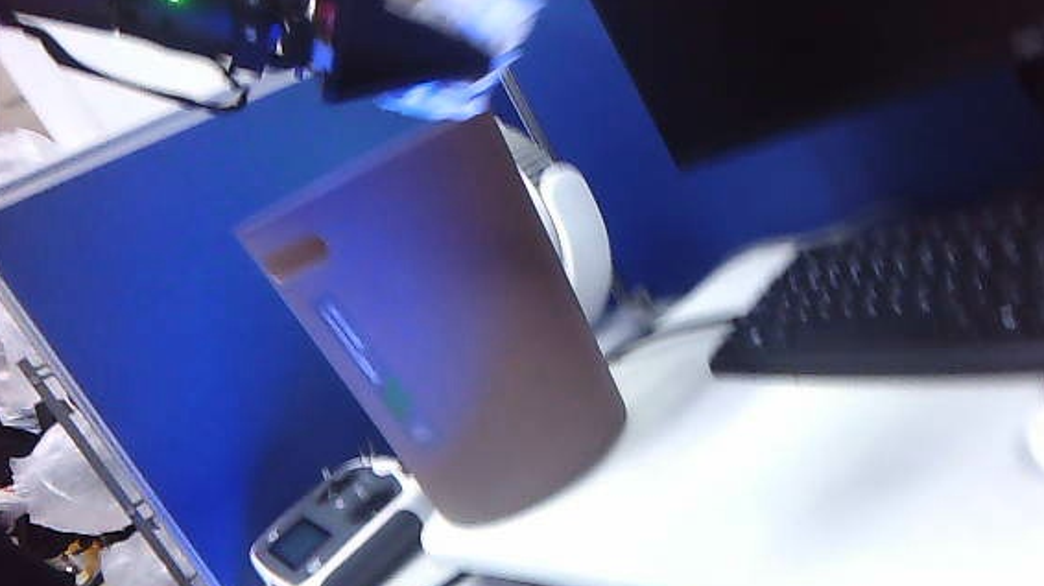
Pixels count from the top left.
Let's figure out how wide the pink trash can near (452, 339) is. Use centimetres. 16.7 cm
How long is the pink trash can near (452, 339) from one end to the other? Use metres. 0.254 m
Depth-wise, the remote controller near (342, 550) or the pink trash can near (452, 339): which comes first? The pink trash can
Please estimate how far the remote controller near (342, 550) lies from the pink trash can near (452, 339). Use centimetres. 27.4 cm
